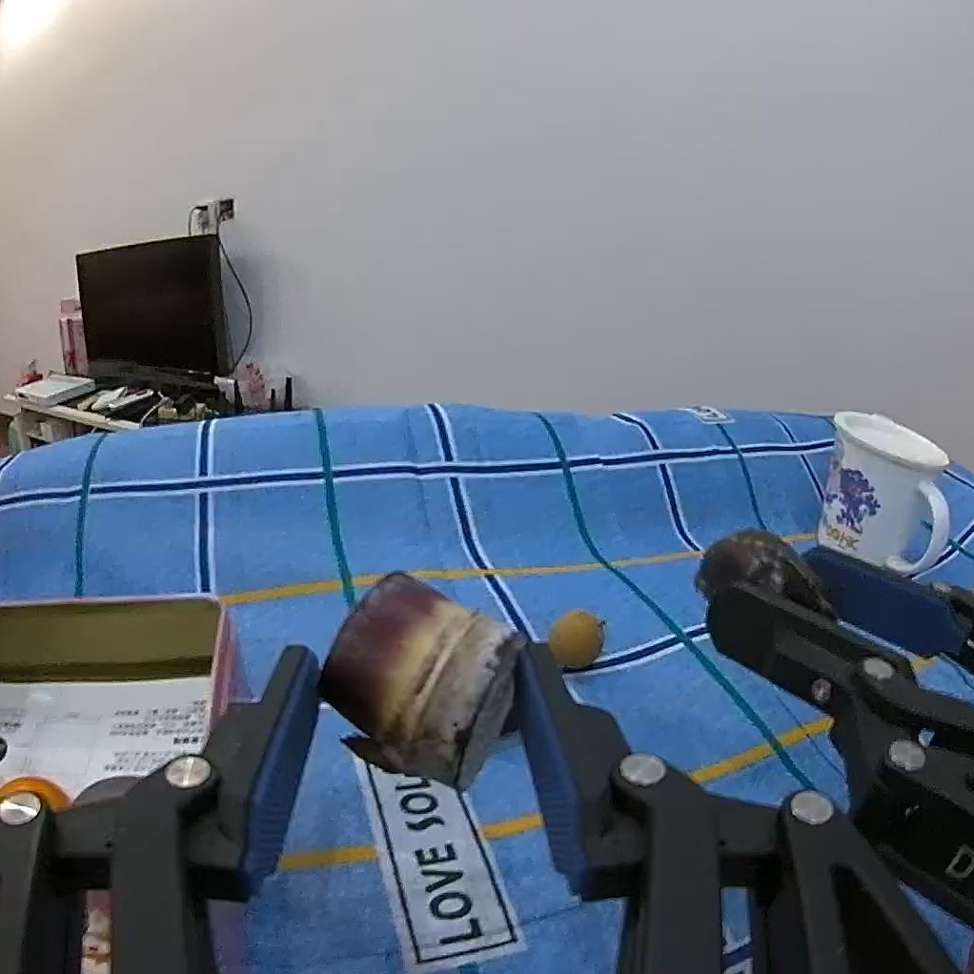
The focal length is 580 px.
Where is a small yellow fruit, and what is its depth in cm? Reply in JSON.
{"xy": [577, 639], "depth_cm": 25.4}
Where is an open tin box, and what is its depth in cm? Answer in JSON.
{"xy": [81, 615], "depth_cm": 21.8}
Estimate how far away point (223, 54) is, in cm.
133.0
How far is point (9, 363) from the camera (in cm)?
254.4
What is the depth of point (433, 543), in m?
0.34
